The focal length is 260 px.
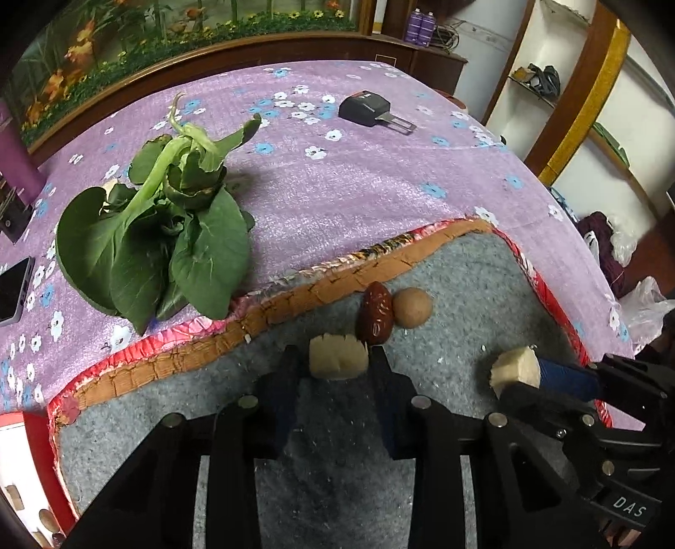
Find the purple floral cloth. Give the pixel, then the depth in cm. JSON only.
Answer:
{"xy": [380, 182], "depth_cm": 19.9}

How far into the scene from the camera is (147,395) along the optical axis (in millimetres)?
102

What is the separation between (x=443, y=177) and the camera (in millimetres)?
215

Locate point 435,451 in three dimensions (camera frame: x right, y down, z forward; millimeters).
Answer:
(27, 44, 55)

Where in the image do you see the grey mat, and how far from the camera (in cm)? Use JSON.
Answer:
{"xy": [464, 296], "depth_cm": 15.0}

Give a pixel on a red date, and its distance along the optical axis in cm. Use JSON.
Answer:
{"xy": [376, 313], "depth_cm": 12.7}

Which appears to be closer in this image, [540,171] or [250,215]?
[250,215]

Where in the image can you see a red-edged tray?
(17, 465)

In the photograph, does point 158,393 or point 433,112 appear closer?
point 158,393

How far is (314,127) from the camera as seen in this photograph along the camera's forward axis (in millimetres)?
236

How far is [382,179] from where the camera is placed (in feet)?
0.657

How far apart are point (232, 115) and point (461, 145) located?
10.87 inches

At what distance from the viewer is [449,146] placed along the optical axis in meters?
0.245

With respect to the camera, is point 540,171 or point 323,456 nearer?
point 323,456

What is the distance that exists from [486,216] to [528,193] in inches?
3.93

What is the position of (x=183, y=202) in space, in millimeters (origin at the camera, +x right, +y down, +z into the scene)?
(-74, -41, 107)

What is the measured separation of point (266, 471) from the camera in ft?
0.322

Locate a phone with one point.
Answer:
(13, 292)

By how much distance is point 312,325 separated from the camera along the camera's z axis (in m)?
0.131

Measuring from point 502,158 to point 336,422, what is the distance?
33.1 cm

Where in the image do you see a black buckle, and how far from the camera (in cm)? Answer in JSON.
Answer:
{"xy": [367, 109], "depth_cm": 22.9}

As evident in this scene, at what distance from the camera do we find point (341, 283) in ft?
0.461

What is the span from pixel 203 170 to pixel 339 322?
9.9 centimetres
